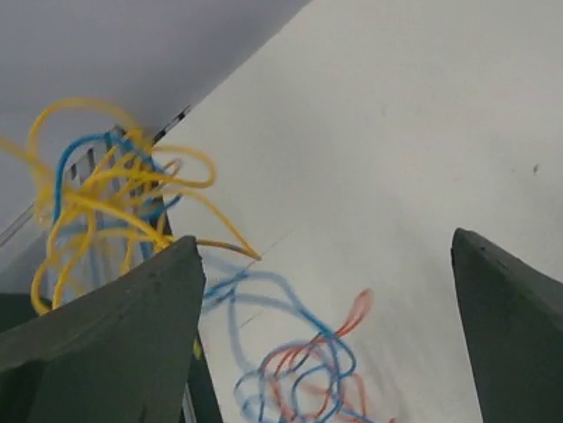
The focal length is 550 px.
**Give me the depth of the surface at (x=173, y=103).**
It's 0.648 meters away.

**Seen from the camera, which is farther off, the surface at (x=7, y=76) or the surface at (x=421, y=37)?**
The surface at (x=7, y=76), I'd say.

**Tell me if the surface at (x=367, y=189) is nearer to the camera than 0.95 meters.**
Yes

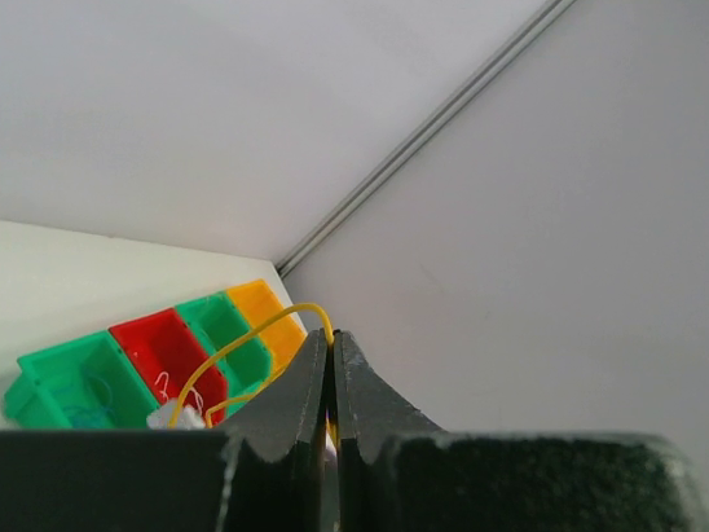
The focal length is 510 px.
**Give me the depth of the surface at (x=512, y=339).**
It's 0.909 meters away.

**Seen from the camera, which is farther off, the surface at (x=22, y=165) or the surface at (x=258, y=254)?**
The surface at (x=258, y=254), I'd say.

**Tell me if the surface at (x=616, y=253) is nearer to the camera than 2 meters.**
Yes

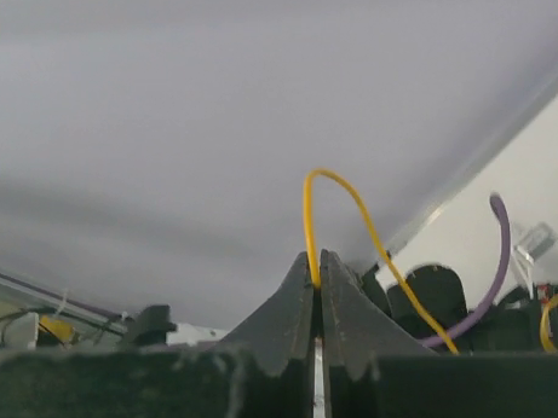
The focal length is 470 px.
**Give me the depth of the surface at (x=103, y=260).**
It's 0.733 meters away.

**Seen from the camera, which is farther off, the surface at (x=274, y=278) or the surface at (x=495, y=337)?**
The surface at (x=274, y=278), I'd say.

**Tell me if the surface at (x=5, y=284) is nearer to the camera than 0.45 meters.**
No

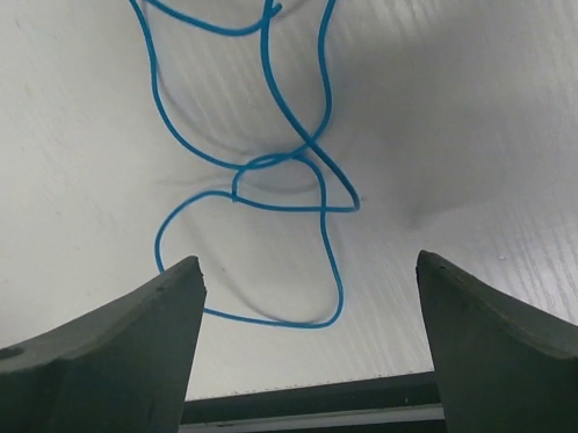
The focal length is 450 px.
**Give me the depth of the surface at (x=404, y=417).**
It's 0.210 meters away.

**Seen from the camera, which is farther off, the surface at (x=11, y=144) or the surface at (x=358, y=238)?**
The surface at (x=11, y=144), I'd say.

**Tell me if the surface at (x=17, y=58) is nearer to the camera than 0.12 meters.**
No

